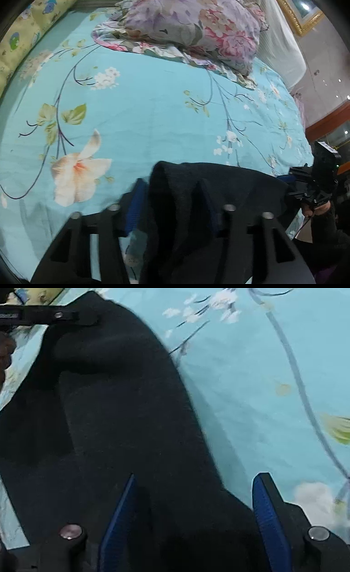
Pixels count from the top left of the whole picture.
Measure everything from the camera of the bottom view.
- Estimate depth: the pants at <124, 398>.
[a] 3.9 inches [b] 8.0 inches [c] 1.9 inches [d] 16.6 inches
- [b] 8.0 inches
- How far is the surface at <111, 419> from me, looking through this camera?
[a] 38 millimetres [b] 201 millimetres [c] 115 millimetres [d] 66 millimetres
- [b] 201 millimetres
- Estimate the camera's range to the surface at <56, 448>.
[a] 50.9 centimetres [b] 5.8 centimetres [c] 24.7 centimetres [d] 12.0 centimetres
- [c] 24.7 centimetres
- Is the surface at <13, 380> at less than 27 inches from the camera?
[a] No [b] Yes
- [b] Yes
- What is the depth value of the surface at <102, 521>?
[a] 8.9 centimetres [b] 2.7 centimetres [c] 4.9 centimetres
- [a] 8.9 centimetres
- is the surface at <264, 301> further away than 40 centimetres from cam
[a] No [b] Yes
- [a] No
